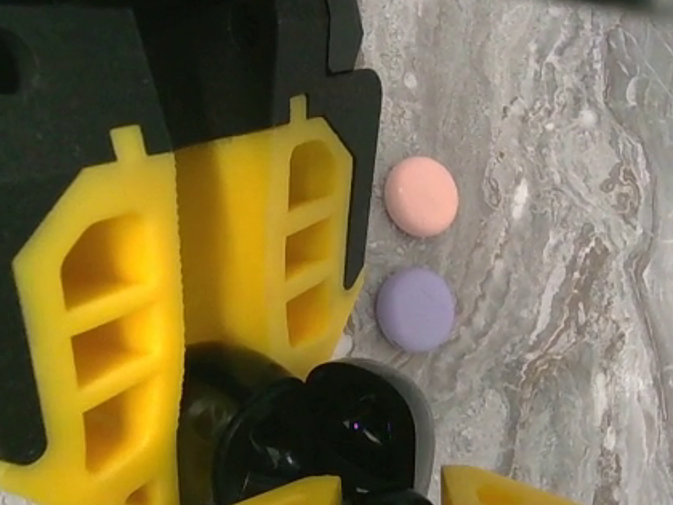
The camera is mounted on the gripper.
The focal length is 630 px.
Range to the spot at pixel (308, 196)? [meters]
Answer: 0.101 m
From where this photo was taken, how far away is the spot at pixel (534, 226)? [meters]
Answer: 0.441 m
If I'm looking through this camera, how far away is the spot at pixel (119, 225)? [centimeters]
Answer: 7.5 cm
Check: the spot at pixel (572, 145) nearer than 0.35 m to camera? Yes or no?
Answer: No
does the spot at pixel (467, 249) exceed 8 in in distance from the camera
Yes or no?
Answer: Yes
